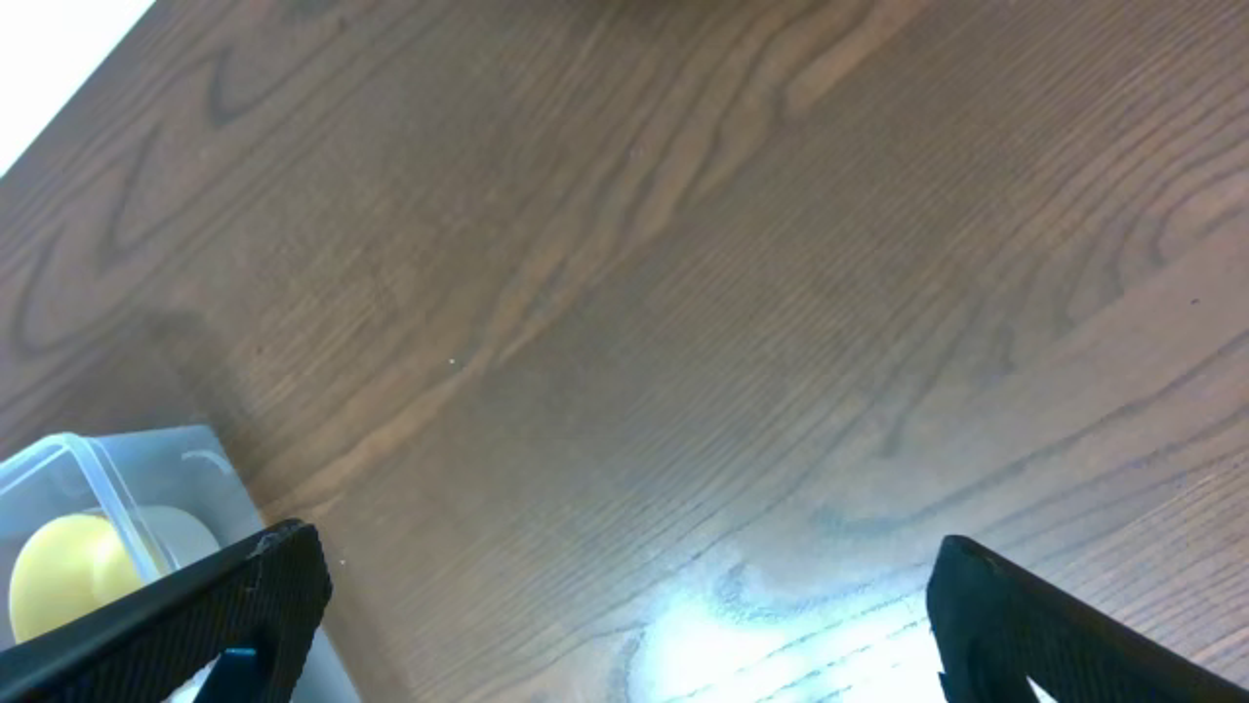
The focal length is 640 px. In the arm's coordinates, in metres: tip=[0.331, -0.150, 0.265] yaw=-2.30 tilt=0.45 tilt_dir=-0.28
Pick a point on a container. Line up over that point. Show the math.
Container: pixel (153, 479)
Spot straight below the gripper: (718, 397)
Gap right in the image ≈ -0.340 m
Gap up in the image ≈ -0.056 m
Image right, in the arm's axes = (cos(yaw), sin(yaw)) = (cos(-2.30), sin(-2.30)) = (-0.666, -0.746)
Image up, in the arm's axes = (-sin(yaw), cos(yaw)) = (0.746, -0.666)
Move = gap right · image right + gap up · image up = -0.340 · (-0.666, -0.746) + (-0.056) · (0.746, -0.666) = (0.185, 0.291) m
Target = tip + move = (0.331, -0.150) + (0.185, 0.291) = (0.516, 0.141) m
Distance to move = √(0.185² + 0.291²) = 0.345 m
Already lined up (within 0.02 m)? 0.345 ≥ 0.02, so no
